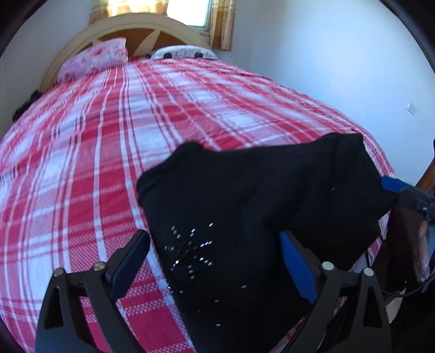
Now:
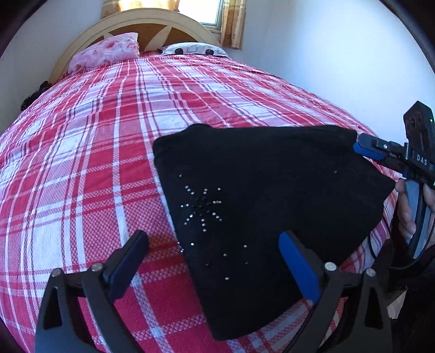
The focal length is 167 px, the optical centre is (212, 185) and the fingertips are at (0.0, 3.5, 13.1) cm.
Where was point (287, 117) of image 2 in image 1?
[275, 126]
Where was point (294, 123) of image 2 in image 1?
[282, 133]
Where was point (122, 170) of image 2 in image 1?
[102, 202]
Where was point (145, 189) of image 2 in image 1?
[124, 222]
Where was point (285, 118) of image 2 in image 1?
[273, 127]
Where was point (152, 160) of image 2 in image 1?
[131, 189]
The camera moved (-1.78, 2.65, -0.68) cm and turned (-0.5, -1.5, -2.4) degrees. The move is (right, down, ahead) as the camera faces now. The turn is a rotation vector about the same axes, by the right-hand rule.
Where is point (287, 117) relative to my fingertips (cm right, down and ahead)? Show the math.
Same point in image 1: (275, 126)
Lens distortion: too large to triangulate
Depth ≈ 26.6 cm
Right of the camera ≈ 13.7 cm
Down from the camera ≈ -12.4 cm
Offset = (right, down, depth) − fingertips = (13.7, -12.4, 26.6) − (0.0, 3.5, 13.1) = (13.7, -15.9, 13.5) cm
Would closing now pinch that exact spot? no
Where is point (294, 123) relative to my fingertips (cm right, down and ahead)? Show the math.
Same point in image 1: (282, 133)
Lens distortion: too large to triangulate
Depth ≈ 25.0 cm
Right of the camera ≈ 14.1 cm
Down from the camera ≈ -10.8 cm
Offset = (right, down, depth) − fingertips = (14.1, -10.8, 25.0) − (0.0, 3.5, 13.1) = (14.1, -14.3, 11.9) cm
Would closing now pinch that exact spot? no
